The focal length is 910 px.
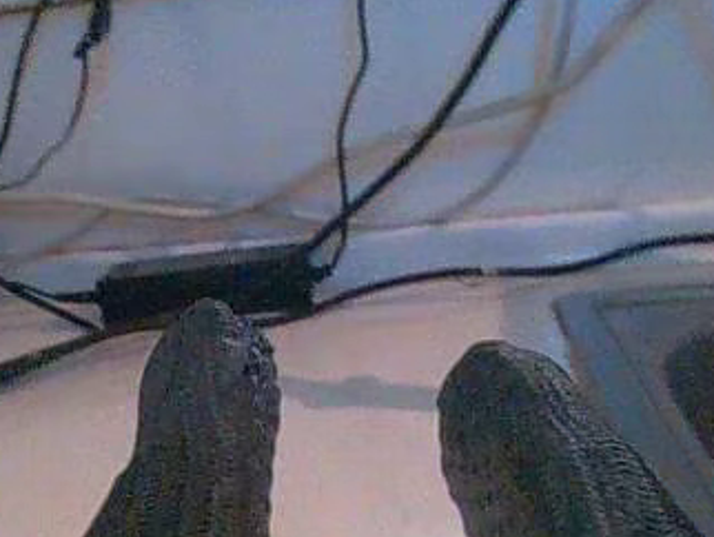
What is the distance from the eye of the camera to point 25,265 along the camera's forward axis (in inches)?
23.87

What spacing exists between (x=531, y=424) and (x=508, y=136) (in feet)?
1.619

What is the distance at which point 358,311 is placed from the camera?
1.743ft

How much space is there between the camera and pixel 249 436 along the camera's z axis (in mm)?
84

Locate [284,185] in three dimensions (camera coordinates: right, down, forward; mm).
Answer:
(-47, -52, 575)

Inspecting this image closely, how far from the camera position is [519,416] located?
8.5cm

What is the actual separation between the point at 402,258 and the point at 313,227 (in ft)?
0.197

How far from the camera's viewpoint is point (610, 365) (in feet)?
1.358

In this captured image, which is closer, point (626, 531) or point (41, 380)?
point (626, 531)

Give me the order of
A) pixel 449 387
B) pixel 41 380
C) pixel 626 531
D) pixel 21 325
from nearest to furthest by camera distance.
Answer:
pixel 626 531
pixel 449 387
pixel 41 380
pixel 21 325

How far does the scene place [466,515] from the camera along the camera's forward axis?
3.76 inches

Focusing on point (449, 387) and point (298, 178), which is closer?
point (449, 387)

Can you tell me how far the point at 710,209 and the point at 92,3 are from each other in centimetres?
40.4

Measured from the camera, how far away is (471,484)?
93mm

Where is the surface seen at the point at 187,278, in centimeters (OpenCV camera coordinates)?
(-10.4, 0.7, 54.4)

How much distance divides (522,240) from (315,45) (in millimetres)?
175

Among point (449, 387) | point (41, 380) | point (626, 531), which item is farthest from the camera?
point (41, 380)

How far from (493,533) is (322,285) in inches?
19.20

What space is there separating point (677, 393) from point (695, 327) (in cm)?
5.7

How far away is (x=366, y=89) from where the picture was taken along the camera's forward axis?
0.558 m

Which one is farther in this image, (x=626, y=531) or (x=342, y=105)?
(x=342, y=105)

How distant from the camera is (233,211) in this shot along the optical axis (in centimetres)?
57.8

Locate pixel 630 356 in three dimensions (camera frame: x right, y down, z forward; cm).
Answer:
(12.7, 4.1, 42.4)
